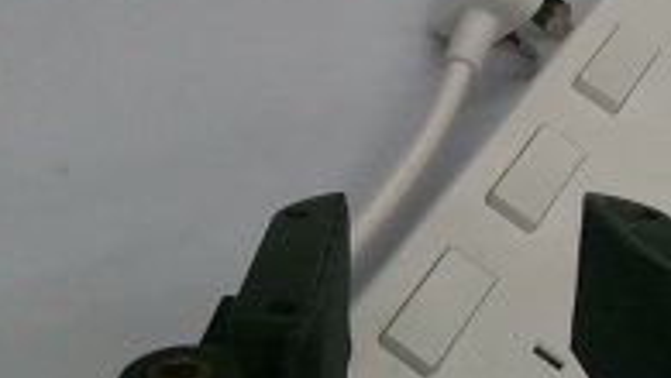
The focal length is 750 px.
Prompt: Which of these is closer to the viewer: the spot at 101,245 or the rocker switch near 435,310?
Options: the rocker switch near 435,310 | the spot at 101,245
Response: the rocker switch near 435,310

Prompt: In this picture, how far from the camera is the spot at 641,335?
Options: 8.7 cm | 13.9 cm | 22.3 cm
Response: 8.7 cm

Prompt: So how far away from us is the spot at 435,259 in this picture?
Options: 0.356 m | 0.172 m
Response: 0.172 m

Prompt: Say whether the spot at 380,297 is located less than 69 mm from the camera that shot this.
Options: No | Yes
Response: No

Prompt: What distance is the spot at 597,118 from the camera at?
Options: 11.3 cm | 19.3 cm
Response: 19.3 cm

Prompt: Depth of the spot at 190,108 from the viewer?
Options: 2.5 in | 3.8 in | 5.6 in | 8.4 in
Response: 8.4 in

